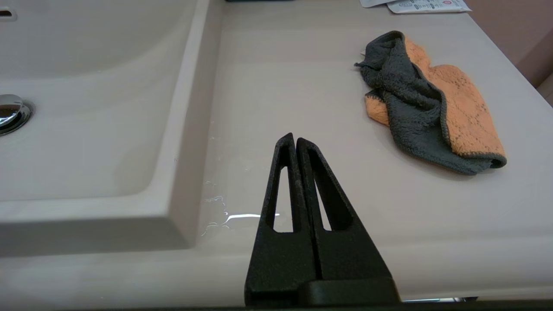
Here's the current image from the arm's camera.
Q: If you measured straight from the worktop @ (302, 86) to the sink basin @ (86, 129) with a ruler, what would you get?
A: Approx. 27.4 centimetres.
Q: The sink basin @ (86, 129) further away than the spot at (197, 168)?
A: Yes.
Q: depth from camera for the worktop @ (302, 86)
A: Approx. 31.5 centimetres.
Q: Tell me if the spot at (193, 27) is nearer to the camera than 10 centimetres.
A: No.
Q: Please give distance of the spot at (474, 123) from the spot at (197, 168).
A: Approx. 26.7 centimetres.
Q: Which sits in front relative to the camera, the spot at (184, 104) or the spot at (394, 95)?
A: The spot at (184, 104).
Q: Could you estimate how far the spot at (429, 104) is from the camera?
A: Approx. 27.2 centimetres.
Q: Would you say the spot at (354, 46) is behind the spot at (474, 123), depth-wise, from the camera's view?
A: Yes.
